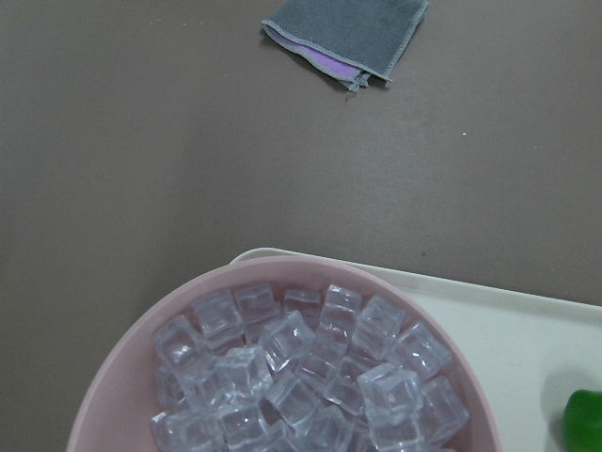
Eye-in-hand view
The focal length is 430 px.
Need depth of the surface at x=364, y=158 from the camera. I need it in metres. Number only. 0.377
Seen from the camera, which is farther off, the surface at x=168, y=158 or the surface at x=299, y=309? surface at x=168, y=158
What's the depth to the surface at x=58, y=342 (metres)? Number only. 0.314
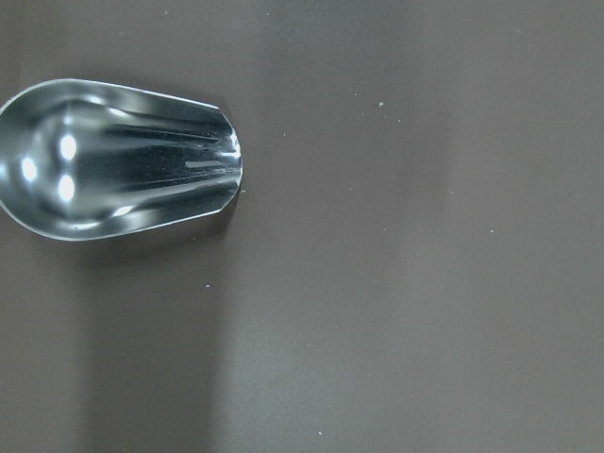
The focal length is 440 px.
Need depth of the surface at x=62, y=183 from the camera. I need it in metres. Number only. 0.279
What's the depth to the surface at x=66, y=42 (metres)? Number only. 0.298
